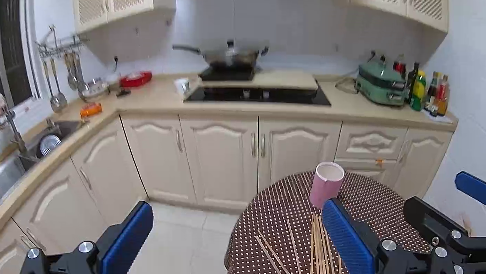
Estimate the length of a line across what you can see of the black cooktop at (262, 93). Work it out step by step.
True size ≈ 73.8 cm
Edges: (193, 91), (324, 95)
Apparent size = √((324 − 193)² + (95 − 91)²) = 131 px
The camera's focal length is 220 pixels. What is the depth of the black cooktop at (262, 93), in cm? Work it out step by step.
Depth = focal length × true size / apparent size = 220 × 73.8 / 131 = 123.9 cm
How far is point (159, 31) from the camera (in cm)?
137.0
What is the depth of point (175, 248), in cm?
117.2
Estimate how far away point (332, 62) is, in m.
1.295
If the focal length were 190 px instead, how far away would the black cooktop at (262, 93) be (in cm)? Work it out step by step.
Depth = focal length × true size / apparent size = 190 × 73.8 / 131 = 107.0 cm
